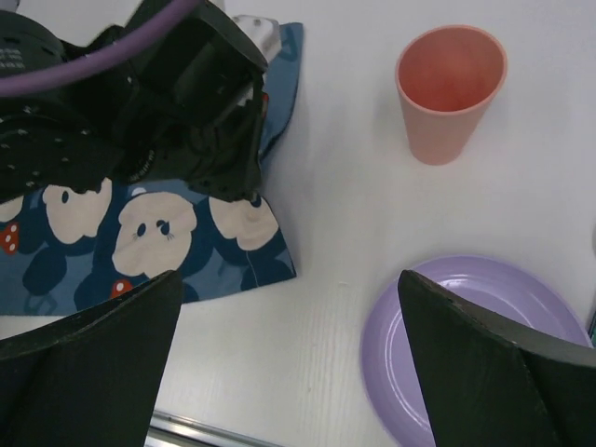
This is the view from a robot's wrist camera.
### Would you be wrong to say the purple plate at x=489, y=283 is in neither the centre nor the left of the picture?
No

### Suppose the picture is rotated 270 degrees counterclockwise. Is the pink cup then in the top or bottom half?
Bottom

